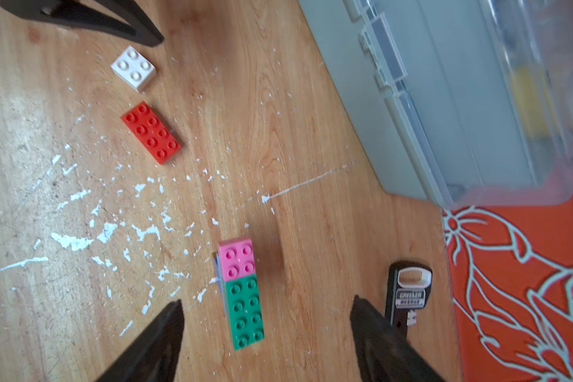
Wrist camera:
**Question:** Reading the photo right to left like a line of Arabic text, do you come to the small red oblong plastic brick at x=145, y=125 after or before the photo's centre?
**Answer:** After

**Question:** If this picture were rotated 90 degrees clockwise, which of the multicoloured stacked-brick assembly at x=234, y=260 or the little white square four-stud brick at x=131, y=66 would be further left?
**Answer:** The multicoloured stacked-brick assembly

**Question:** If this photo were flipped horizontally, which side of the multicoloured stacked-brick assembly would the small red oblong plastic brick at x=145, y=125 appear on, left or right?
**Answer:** Right

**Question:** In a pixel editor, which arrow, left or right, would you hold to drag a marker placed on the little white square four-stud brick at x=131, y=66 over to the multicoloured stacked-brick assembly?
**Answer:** Right

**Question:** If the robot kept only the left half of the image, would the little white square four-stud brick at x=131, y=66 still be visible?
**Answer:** Yes

